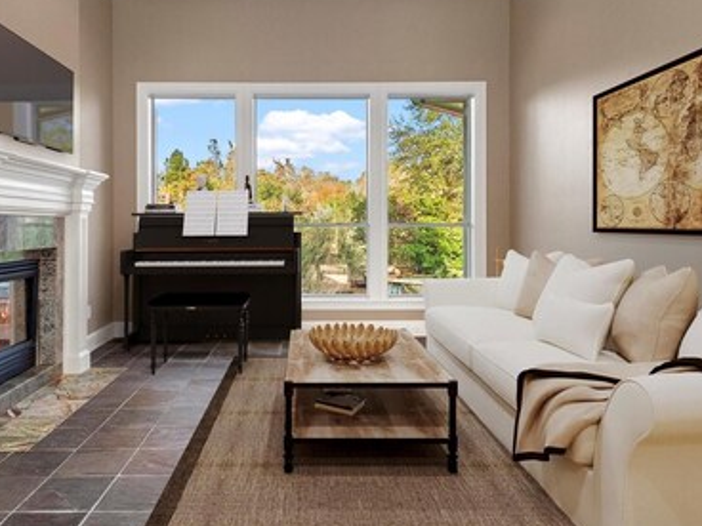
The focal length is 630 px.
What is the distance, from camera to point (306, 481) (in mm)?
2595

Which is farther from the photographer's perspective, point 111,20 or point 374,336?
point 111,20

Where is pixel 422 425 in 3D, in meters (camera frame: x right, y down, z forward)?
(0.30, 0.69, 2.79)

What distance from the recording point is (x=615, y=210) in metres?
3.83

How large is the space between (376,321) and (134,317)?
214 cm

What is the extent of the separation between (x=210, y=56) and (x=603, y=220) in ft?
11.7

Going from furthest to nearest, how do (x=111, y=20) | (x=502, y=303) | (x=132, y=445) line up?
(x=111, y=20) → (x=502, y=303) → (x=132, y=445)

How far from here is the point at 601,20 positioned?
3.96 metres

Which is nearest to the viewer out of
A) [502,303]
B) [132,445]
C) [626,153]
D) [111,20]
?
[132,445]

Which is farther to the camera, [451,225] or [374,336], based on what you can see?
[451,225]

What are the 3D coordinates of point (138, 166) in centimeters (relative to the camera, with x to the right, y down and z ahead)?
(-190, -86, 551)

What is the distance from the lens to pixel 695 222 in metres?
3.08

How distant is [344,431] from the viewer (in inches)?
105

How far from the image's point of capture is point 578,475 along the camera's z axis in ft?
7.20

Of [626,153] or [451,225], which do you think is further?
[451,225]

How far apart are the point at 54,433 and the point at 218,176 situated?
10.0ft

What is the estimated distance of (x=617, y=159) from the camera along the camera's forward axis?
12.5 ft

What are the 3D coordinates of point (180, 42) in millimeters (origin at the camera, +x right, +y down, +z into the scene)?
(-1526, -1967, 5468)

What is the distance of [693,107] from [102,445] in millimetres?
3211

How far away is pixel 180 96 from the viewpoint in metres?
5.61

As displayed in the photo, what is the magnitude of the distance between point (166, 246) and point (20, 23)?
2.09 metres

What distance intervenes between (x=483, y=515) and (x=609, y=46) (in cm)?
290

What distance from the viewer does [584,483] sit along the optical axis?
84.7 inches
